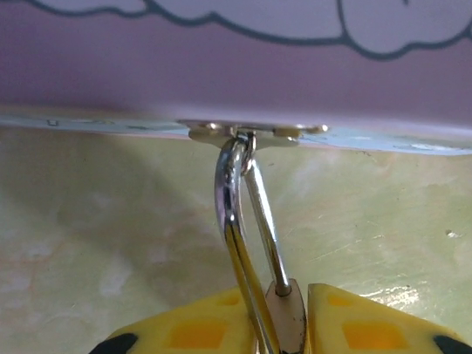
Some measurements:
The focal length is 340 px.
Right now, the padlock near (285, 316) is 16 mm from the gripper tips.
